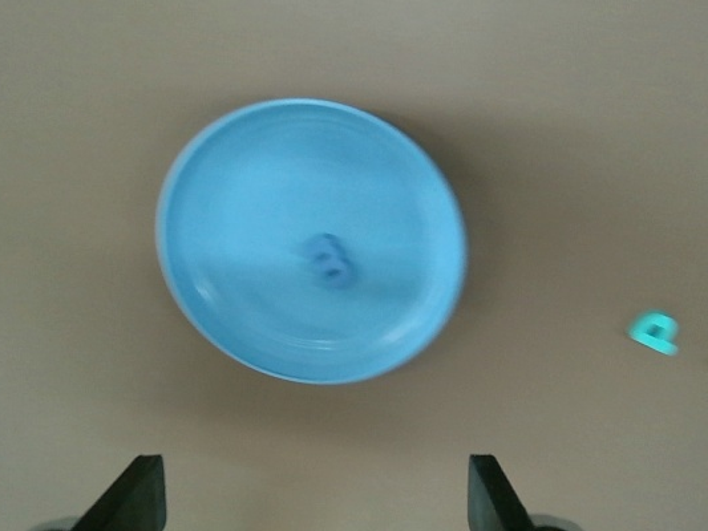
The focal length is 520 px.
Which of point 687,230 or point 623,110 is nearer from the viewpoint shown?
point 623,110

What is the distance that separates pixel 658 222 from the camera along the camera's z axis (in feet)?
1.077

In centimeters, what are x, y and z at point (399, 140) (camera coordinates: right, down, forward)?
(2.6, -7.2, 29.8)

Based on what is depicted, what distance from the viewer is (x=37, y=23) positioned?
31.1 centimetres

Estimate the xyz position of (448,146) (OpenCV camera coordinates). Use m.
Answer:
(0.059, -0.074, 0.321)

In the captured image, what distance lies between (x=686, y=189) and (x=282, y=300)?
0.891ft

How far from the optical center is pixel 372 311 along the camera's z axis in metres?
0.362

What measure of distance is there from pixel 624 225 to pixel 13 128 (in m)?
0.406

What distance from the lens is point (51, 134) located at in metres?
0.338

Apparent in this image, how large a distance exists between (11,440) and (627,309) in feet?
1.714

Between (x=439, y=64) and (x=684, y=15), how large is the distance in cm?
13.4

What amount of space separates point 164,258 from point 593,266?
28.5cm

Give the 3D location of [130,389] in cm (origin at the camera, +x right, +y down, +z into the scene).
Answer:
(-18.4, 10.2, 42.0)

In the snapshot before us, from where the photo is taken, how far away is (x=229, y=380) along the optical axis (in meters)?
0.407

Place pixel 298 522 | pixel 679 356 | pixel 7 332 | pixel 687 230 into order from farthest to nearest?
pixel 298 522 → pixel 7 332 → pixel 679 356 → pixel 687 230

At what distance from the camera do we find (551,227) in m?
0.335

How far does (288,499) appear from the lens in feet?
1.493

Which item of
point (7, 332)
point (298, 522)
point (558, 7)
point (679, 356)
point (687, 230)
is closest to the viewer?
point (558, 7)

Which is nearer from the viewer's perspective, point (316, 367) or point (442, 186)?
point (442, 186)

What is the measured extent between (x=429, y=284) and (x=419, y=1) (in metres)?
0.171

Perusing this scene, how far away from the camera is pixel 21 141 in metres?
0.342

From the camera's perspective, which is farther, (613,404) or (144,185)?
(613,404)

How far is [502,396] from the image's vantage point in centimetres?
39.1
